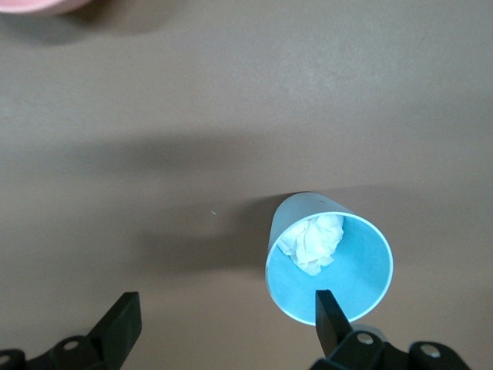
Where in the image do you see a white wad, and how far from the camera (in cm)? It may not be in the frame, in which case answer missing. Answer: (x=330, y=258), 23.0 cm
